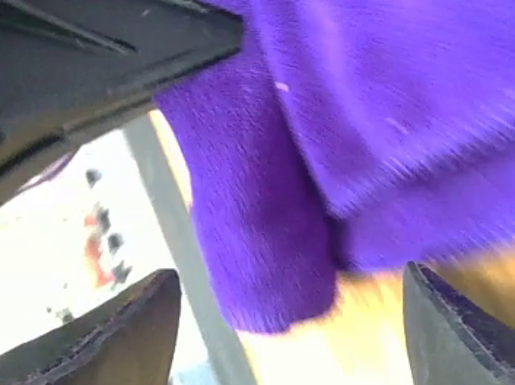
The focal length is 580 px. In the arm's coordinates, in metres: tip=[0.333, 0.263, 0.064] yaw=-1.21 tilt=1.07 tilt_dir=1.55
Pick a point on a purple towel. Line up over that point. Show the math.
Purple towel: pixel (509, 47)
Where the gripper would land: (375, 248)
Error right in the picture ≈ 0.036 m
Error up in the picture ≈ 0.064 m
Picture right, in the arm's axes = (cos(yaw), sin(yaw)) = (cos(-1.21), sin(-1.21)) = (0.353, -0.936)
Picture up, in the arm's axes = (-sin(yaw), cos(yaw)) = (0.936, 0.353)
Move = error right · picture right + error up · picture up = 0.036 · (0.353, -0.936) + 0.064 · (0.936, 0.353) = (0.073, -0.011) m
New position = tip + move = (0.333, 0.263) + (0.073, -0.011) = (0.406, 0.252) m
Distance to move = √(0.073² + (-0.011)²) = 0.074 m
Lined up before moving (within 0.02 m)? 0.074 ≥ 0.02, so no
